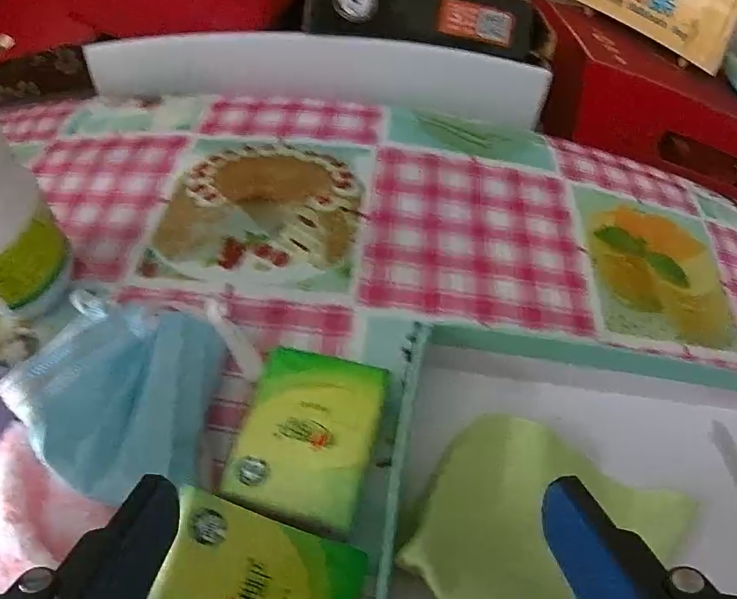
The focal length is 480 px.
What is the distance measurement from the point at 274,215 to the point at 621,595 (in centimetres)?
23.6

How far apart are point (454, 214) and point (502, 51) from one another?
180mm

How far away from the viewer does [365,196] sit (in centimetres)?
26.9

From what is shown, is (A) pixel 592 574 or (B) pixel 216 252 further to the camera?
(B) pixel 216 252

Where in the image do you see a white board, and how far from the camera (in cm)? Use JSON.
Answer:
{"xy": [312, 67], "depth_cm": 35.0}

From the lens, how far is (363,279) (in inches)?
9.17

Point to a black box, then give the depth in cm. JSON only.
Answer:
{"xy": [413, 8], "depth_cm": 32.1}

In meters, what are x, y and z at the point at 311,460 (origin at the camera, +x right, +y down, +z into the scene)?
(-0.019, 0.054, 0.154)

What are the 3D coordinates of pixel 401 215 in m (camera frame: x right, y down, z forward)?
(0.018, -0.046, 0.262)

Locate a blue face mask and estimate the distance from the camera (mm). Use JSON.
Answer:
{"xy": [119, 399], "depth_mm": 146}

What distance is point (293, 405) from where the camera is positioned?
166 mm

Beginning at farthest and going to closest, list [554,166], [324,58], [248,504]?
[324,58] > [554,166] > [248,504]

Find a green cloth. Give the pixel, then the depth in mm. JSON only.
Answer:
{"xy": [509, 556], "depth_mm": 146}

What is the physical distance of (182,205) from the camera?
0.845 feet

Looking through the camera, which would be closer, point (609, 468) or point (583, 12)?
point (609, 468)

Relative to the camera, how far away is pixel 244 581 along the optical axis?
0.377 ft

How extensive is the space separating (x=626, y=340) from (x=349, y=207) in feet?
0.543

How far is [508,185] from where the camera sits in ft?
0.935

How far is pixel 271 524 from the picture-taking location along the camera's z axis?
5.07 inches

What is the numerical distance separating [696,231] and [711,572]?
233mm

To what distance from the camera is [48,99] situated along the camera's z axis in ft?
1.609
